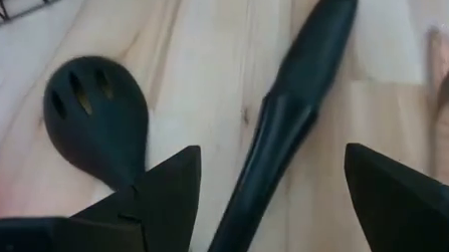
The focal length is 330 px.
Input: How close are the fingertips to the slotted spoon at pixel <97, 118>, distance-wise?
Output: roughly 10.9 centimetres
